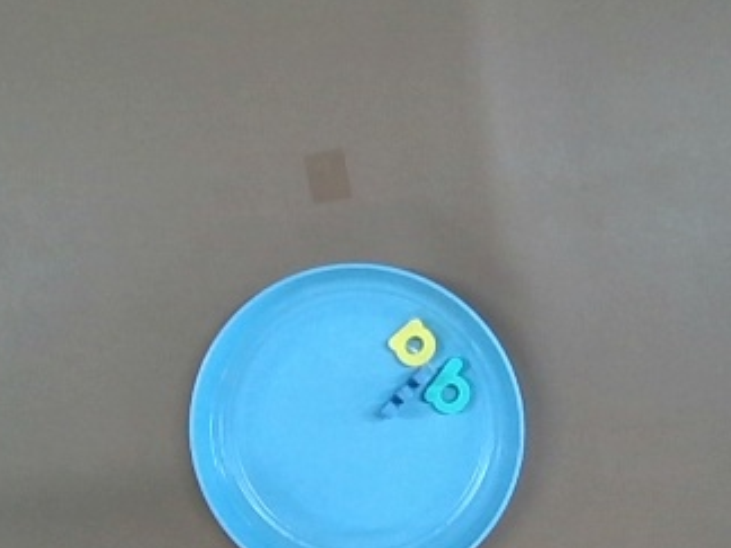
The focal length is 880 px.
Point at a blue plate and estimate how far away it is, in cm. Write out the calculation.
Location: (307, 497)
Edge pixels: (190, 430), (524, 430)
Span in the image = 524 − 190 = 334 px
Physical span ≈ 19.8 cm
Depth = focal length × physical span / span in the image = 880 × 19.8 / 334 = 52.2 cm
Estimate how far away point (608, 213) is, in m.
0.52
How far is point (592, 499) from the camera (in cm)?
53.7
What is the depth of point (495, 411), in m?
0.53
